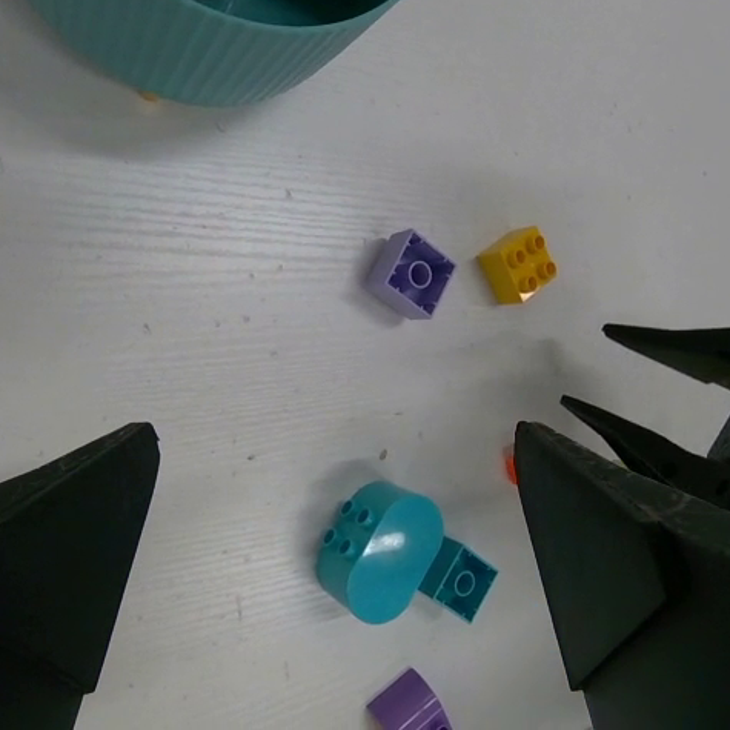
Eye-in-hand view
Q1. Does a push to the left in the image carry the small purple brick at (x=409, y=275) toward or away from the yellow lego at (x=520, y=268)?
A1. Away from.

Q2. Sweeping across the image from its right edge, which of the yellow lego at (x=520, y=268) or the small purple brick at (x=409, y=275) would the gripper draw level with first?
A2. The yellow lego.

